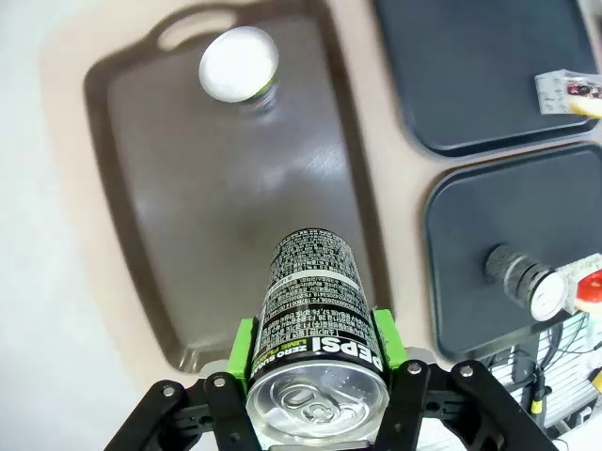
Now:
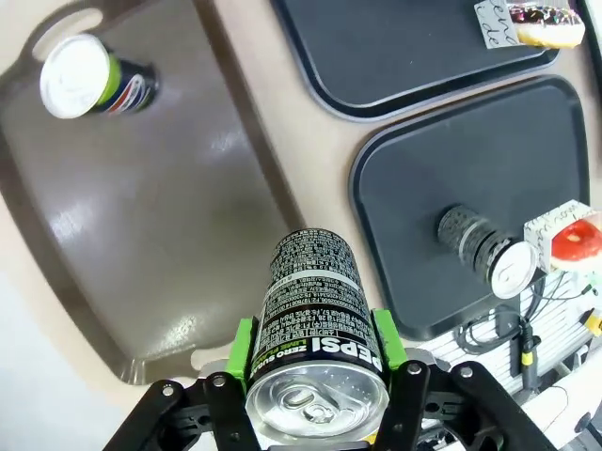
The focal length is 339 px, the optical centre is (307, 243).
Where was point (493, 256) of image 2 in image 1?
[534, 283]
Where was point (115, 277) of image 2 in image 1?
[193, 263]
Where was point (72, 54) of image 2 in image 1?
[240, 45]
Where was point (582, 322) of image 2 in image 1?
[590, 380]
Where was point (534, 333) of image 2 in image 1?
[546, 383]
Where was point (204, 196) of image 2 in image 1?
[299, 202]
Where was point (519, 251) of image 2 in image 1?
[556, 280]
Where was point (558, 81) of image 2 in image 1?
[595, 147]
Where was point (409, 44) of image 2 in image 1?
[484, 102]
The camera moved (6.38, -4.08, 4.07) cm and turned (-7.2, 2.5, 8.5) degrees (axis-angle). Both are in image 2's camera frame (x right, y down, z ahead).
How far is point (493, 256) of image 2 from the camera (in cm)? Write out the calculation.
Match in image 1: (534, 283)
Lens distortion: too large to triangulate
Depth ~ 25.6 cm
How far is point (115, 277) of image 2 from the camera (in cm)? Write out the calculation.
Match in image 1: (193, 263)
Lens distortion: too large to triangulate
Depth ~ 32.8 cm
